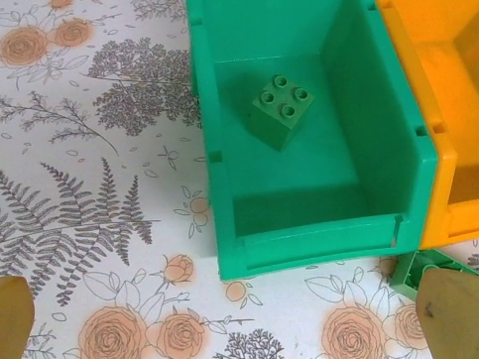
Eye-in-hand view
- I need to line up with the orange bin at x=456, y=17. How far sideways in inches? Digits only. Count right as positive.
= 7.3
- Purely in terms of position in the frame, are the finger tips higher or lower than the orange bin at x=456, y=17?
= lower
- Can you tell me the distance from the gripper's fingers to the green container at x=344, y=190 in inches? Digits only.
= 7.9
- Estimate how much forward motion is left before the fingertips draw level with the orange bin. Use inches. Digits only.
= 9.8
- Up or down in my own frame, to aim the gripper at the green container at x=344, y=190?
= down
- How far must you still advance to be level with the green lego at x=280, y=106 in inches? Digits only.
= 6.8
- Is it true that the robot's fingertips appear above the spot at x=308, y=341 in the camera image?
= yes
